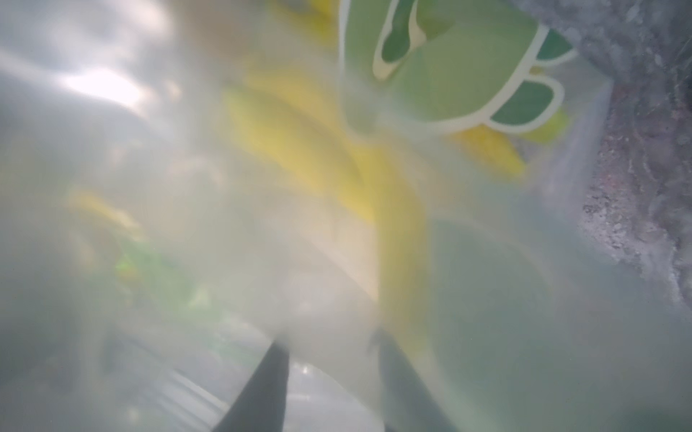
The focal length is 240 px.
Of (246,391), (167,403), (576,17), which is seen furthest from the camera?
(167,403)

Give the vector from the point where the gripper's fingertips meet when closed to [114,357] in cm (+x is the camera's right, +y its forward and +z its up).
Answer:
(-28.3, 21.4, -12.4)

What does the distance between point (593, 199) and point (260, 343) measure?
0.989 ft

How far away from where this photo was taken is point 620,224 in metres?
0.17

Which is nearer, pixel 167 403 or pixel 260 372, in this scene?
pixel 260 372

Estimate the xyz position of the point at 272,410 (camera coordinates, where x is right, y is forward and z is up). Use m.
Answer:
(-0.019, 0.073, -0.056)

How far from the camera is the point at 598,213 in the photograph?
0.548 ft

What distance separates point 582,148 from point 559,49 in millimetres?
63

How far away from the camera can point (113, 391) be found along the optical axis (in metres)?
0.32

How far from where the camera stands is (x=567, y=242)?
0.17m

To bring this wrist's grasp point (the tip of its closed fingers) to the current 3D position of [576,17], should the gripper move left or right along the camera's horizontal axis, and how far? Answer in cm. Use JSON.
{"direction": "right", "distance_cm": 15.5}

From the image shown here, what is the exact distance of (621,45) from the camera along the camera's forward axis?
0.500 ft

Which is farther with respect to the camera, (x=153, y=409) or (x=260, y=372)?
(x=153, y=409)

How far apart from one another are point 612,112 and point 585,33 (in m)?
0.05

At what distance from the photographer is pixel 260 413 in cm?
6.2

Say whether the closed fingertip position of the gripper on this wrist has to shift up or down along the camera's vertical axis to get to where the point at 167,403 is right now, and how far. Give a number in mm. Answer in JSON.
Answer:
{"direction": "down", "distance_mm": 171}

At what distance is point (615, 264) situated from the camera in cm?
17.0

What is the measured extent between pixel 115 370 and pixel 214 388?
0.15 metres

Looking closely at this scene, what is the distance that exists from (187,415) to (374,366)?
25.0cm

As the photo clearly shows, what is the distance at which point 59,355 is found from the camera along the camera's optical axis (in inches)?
12.67

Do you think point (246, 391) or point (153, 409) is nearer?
point (246, 391)

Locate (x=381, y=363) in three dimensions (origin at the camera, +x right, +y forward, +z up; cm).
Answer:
(4.0, 21.3, -12.5)

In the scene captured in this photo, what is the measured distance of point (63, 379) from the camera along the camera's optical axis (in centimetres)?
33.1

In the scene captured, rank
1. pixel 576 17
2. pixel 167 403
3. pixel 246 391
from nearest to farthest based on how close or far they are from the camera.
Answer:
1. pixel 246 391
2. pixel 576 17
3. pixel 167 403

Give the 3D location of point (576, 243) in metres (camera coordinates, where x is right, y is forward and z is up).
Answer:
(0.174, 0.174, -0.022)

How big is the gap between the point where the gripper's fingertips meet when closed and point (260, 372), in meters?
0.03

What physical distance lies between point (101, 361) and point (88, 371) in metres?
0.03
